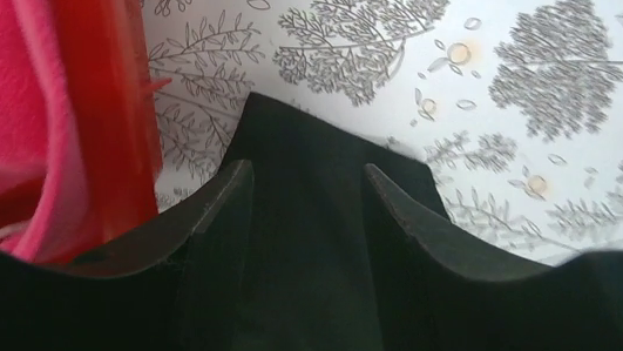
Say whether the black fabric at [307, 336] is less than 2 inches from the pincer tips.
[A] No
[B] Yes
[A] No
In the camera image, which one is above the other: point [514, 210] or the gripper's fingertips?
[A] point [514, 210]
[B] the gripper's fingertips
[B] the gripper's fingertips
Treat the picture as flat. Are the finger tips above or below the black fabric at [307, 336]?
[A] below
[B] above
[B] above
